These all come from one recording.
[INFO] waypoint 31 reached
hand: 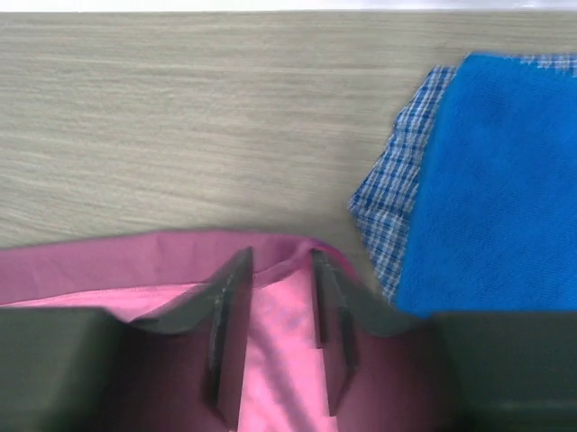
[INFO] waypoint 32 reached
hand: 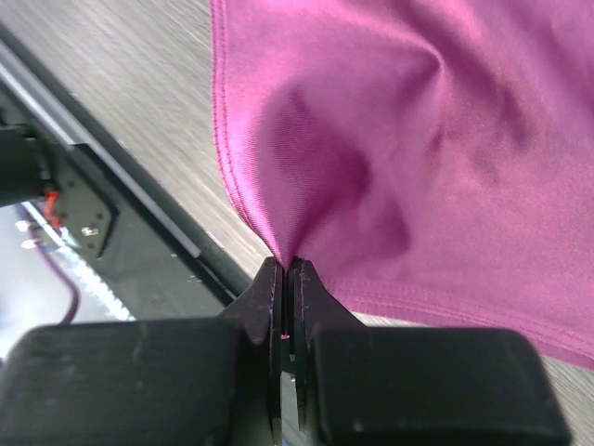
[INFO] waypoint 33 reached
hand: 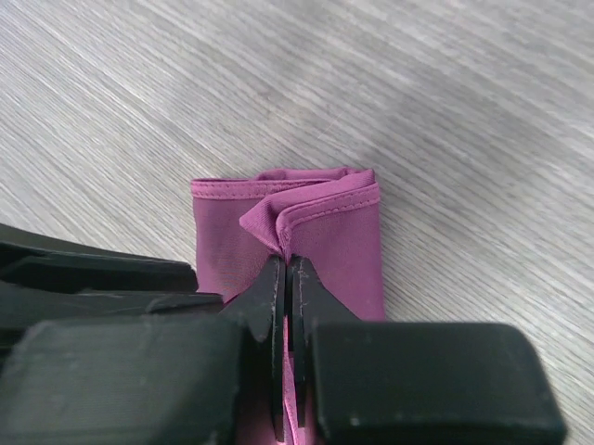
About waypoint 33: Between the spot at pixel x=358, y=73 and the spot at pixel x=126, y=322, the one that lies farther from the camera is the spot at pixel x=358, y=73.
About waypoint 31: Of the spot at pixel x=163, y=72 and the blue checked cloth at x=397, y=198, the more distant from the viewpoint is the spot at pixel x=163, y=72.
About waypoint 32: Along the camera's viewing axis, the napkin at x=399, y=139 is 0.161 m out.
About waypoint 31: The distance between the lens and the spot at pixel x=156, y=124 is 0.258 m.
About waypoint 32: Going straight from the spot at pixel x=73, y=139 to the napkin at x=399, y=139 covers 0.277 m.
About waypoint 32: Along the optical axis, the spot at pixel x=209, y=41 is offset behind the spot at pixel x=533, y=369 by 0.173 m.
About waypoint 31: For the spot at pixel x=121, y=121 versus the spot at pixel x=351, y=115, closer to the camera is the spot at pixel x=351, y=115.
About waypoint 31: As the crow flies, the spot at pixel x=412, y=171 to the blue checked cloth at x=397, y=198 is 0.016 m.
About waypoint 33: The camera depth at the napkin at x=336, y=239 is 0.151 m.
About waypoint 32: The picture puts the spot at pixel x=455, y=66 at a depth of 0.144 m.
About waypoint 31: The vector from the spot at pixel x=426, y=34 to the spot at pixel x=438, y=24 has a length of 0.008 m.
